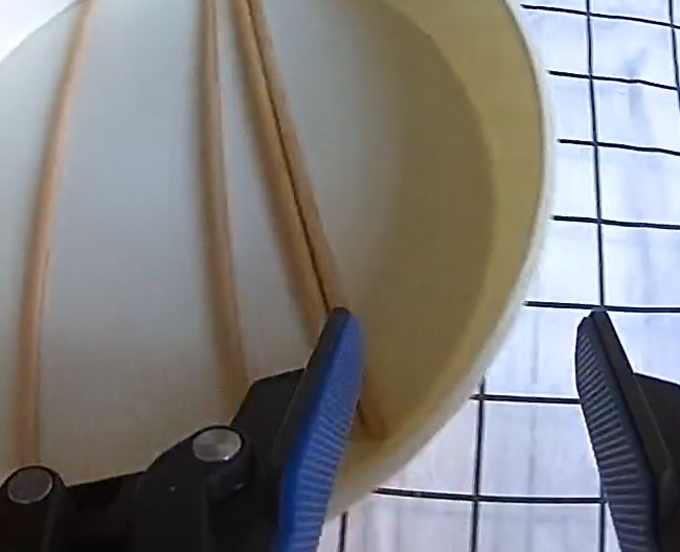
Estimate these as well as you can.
Q1. How far is the spot at (129, 376) located from the spot at (646, 363)?
A: 19.6 cm
B: 14.0 cm
A1. A

Q2. So how far away from us is the spot at (646, 363) in this picture?
A: 23.2 cm
B: 37.1 cm
A2. A

Q3. How far back is the spot at (31, 39) relative to the spot at (316, 440), as seen by the camera?
A: 12.4 cm
B: 19.8 cm
C: 50.3 cm
D: 31.6 cm
A3. B

Q4. Is the distance from the camera to the spot at (197, 23) smaller than the distance from the camera to the spot at (126, 352)?
A: Yes
B: No
A4. B

Q5. Which one is farther, camera-wise: the spot at (186, 516) or the spot at (129, 376)?
A: the spot at (129, 376)
B: the spot at (186, 516)
A5. A

Q6. how far away is the spot at (316, 440) from the spot at (126, 352)
A: 9.6 cm
B: 5.9 cm
C: 25.5 cm
D: 15.7 cm
A6. D

